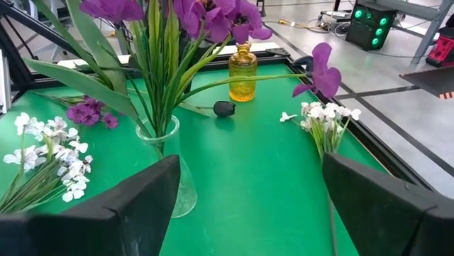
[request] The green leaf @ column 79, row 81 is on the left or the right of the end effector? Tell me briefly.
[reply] Going by the photo, left.
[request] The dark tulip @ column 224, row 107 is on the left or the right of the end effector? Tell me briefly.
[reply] Going by the photo, left.
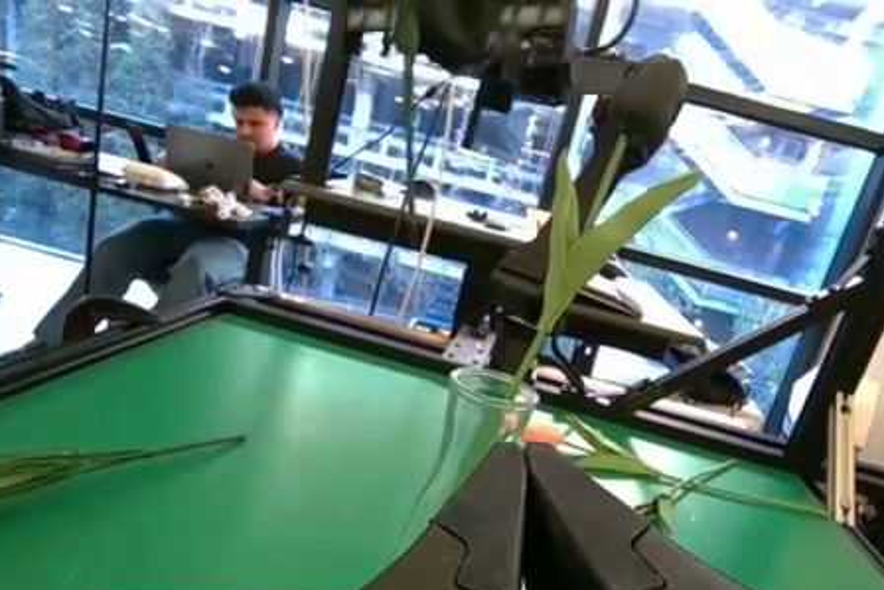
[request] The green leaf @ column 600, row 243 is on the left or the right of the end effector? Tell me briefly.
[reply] Going by the photo, right.
